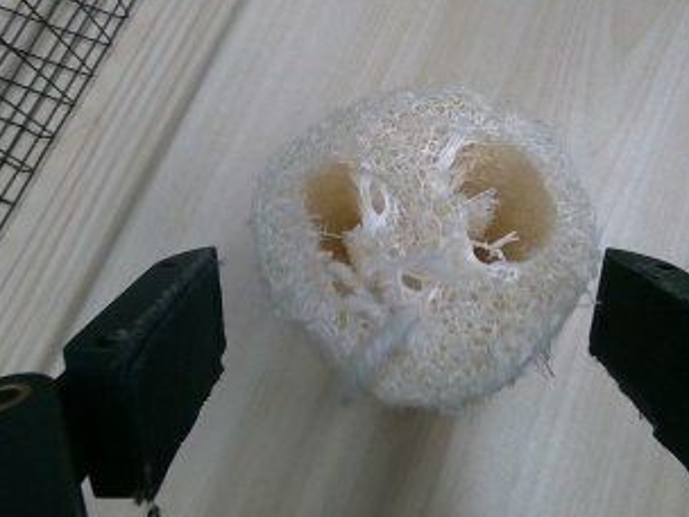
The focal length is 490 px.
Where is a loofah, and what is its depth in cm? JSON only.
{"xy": [427, 236], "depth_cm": 8.6}
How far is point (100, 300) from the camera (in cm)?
16.2
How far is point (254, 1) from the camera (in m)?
0.186
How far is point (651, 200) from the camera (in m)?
0.171
